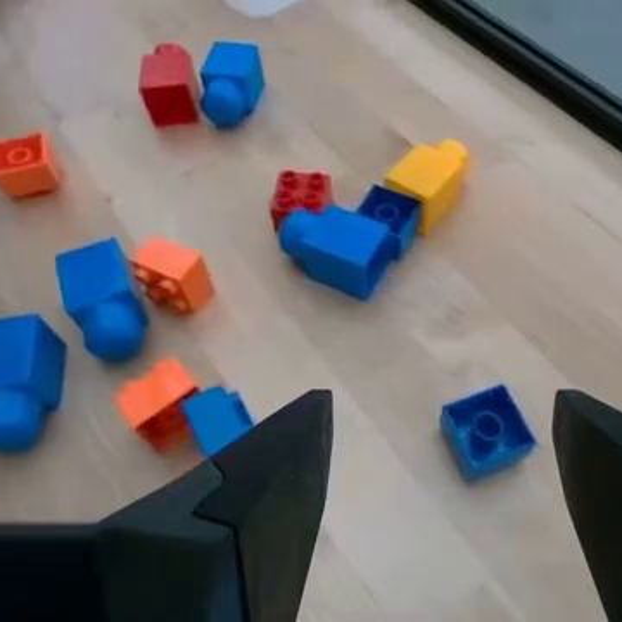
In the photo, the small blue brick at (488, 437) appears, relative to the orange brick at (170, 266), more to the right.
Along the image's vertical axis, the small blue brick at (488, 437) is displaced from the orange brick at (170, 266) in this direction: down.
